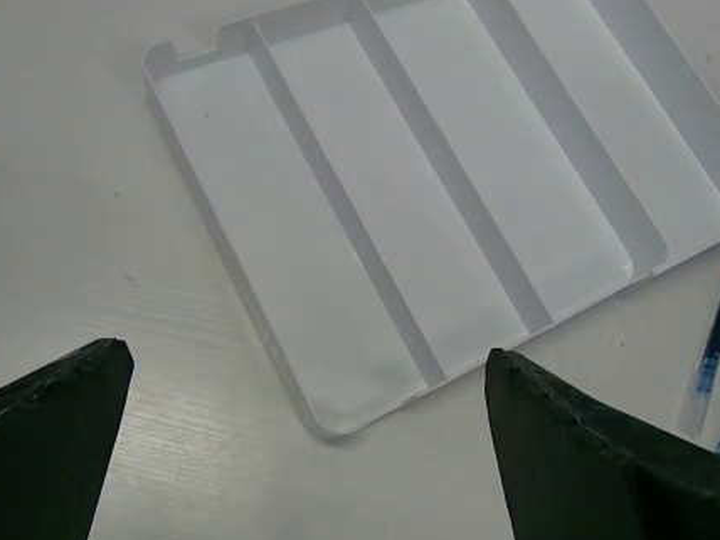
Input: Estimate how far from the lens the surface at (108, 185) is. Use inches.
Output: around 15.8 inches
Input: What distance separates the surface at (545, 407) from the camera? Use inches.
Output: around 4.3 inches
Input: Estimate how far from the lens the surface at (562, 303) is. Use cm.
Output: around 44.9 centimeters
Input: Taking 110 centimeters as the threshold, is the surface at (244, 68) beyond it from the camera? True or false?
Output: false
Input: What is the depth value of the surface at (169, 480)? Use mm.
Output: around 354 millimeters
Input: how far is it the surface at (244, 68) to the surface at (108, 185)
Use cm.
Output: around 12.4 centimeters
